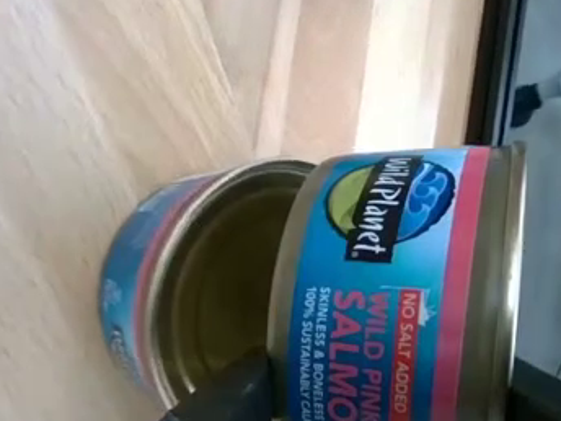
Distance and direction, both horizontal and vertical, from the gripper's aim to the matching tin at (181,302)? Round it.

Move the gripper 4cm to the left and 1cm up.

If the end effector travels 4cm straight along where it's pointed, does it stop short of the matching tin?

no

